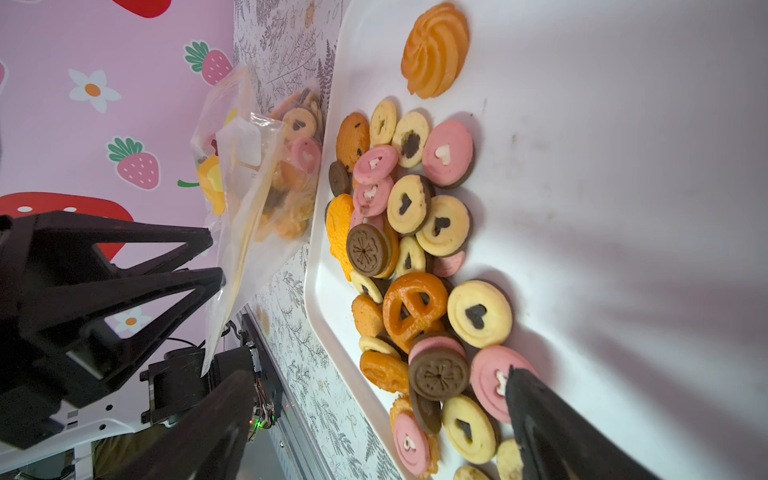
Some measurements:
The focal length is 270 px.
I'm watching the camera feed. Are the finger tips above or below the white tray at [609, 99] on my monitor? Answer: The finger tips appear below the white tray at [609, 99] in the frame.
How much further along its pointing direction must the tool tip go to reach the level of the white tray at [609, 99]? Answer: Roughly 0.044 meters.
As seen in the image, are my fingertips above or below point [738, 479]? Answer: In the image, the fingertips are above point [738, 479].
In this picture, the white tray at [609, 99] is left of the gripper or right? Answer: The answer is right.
